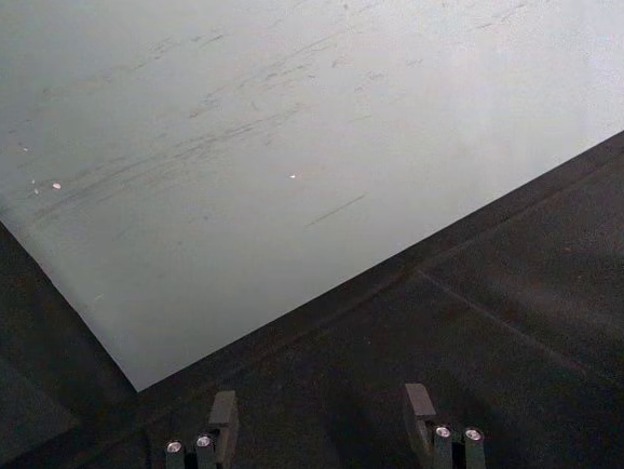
Q: What distance separates the point at (317, 182) from the camera? Answer in a sentence.
A: The point at (317, 182) sits about 0.731 meters away.
Q: Answer this for the image: the point at (67, 75) closer to the camera than the point at (230, 243)? Yes or no?
A: yes
Q: The point at (482, 22) is how far from the camera? Answer in a sentence.
A: The depth is 0.749 meters.
Q: Is distance camera to the point at (235, 240) smaller than 2 meters? Yes or no?
A: yes
Q: Please report the distance between the lens and the point at (335, 91). Tell me briefly.
A: 0.693 meters, roughly.
Q: depth of the point at (570, 146)
Answer in a sentence.
A: The depth is 0.919 meters.
